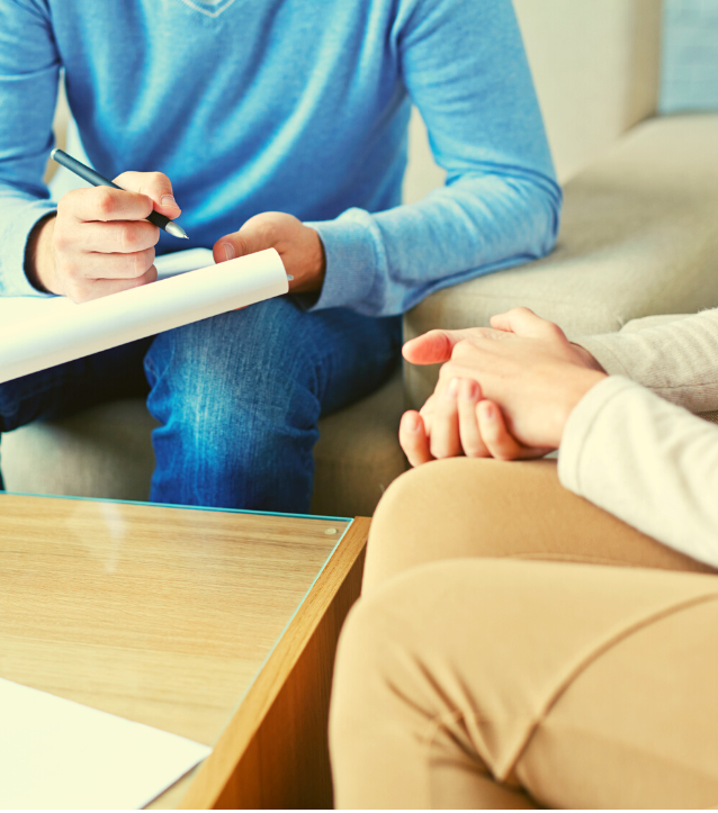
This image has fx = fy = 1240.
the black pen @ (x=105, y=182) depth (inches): 37
